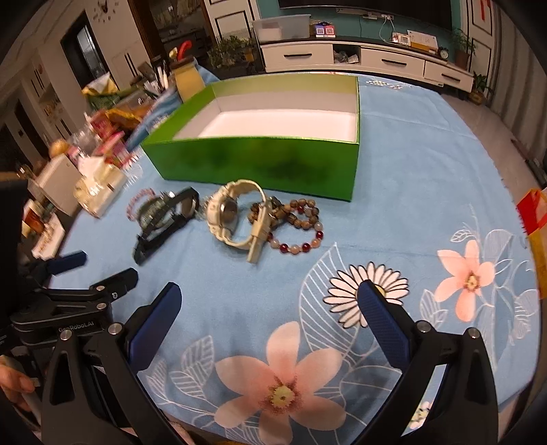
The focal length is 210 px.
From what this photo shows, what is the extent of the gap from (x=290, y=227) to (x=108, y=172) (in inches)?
12.76

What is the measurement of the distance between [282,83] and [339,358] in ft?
1.261

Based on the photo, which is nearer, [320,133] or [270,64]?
[320,133]

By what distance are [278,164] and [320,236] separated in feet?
0.262

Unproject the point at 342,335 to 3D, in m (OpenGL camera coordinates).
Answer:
(0.057, -0.090, -0.142)

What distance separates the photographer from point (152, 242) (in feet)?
0.709

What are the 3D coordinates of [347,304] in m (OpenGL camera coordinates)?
(0.063, -0.068, -0.156)

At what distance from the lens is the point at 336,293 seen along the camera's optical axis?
163mm

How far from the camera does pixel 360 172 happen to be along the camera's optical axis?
23.4cm

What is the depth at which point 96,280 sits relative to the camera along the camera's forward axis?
0.699 feet

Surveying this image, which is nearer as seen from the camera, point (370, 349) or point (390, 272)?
point (370, 349)

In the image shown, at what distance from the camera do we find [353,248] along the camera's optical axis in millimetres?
183

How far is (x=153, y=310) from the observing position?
0.253 ft

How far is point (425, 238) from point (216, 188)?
0.250 meters

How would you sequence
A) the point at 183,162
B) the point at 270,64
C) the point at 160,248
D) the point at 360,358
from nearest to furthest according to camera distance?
1. the point at 360,358
2. the point at 160,248
3. the point at 183,162
4. the point at 270,64

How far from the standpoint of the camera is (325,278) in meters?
0.172

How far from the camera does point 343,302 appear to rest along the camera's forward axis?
0.516 ft

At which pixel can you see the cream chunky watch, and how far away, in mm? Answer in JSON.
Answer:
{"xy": [232, 216], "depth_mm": 208}
